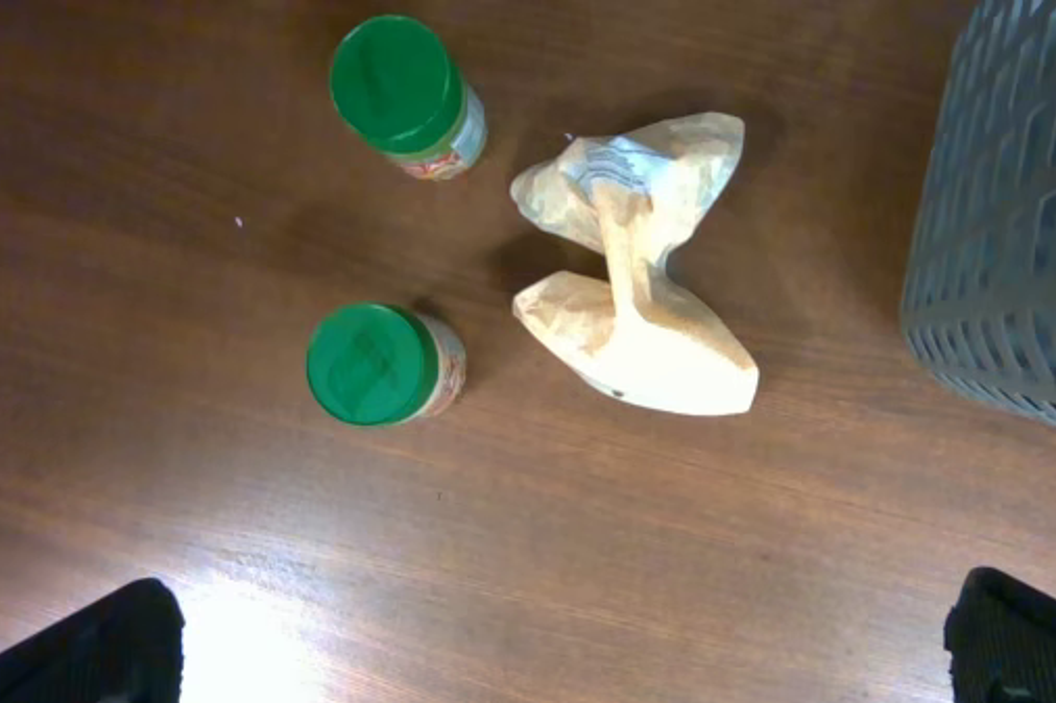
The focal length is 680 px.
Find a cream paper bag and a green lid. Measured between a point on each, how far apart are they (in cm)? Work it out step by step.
Cream paper bag: pixel (622, 197), depth ≈ 36.4 cm
Green lid: pixel (372, 347), depth ≈ 35.5 cm
Gap in the image plane ≈ 15.4 cm
Depth gap = 36.4 − 35.5 = 0.9 cm
Straight-line distance = √(gap in the image plane² + depth gap²) = √(15.4² + 0.9²) = 15.4 cm
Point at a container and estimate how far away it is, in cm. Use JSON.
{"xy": [1006, 282], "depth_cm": 22.8}
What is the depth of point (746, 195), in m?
0.42
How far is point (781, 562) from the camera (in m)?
0.42
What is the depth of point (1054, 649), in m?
0.07
